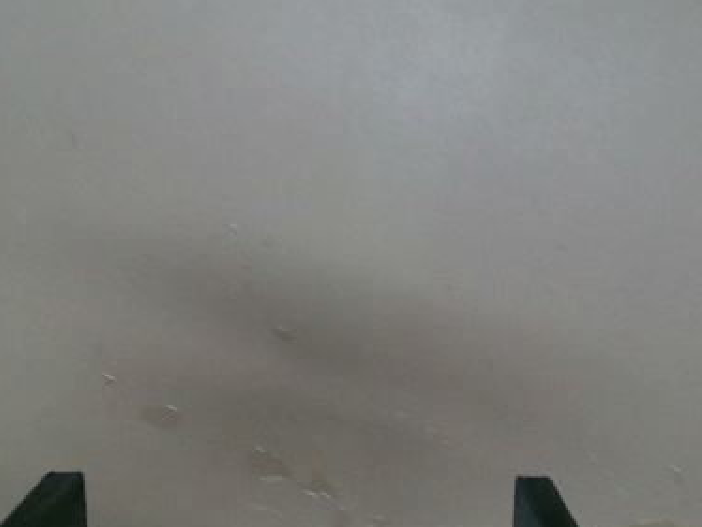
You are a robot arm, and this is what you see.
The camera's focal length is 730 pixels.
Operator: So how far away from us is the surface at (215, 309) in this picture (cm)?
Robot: 46.1 centimetres
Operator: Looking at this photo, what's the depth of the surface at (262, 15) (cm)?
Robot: 43.3 centimetres
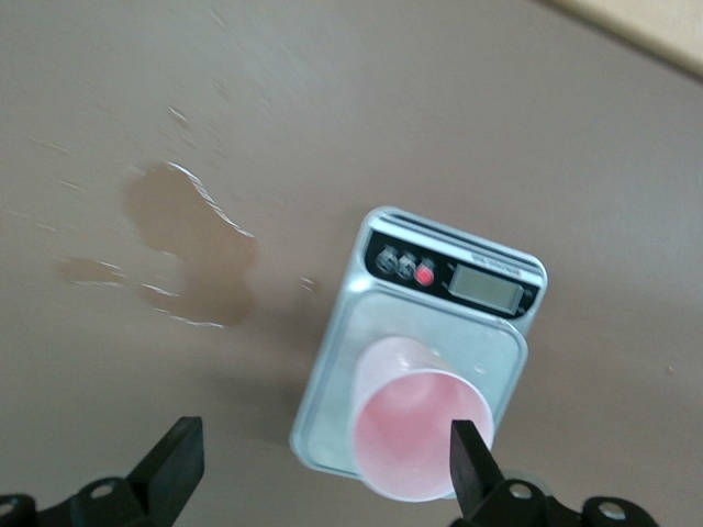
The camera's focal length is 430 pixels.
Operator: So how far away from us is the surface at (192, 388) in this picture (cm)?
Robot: 32.7 centimetres
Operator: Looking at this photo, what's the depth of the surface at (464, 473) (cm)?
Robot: 12.8 centimetres
